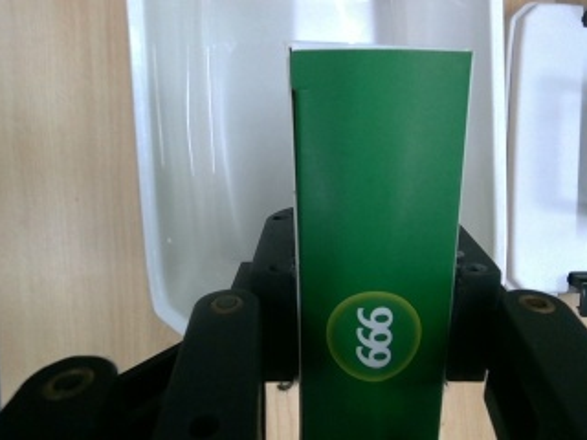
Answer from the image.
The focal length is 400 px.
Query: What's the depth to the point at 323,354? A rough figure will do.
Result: 3 in
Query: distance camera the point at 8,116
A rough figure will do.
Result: 12 in
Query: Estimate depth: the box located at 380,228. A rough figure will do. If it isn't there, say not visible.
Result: 3 in
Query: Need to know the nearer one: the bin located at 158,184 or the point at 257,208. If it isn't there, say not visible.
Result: the bin located at 158,184
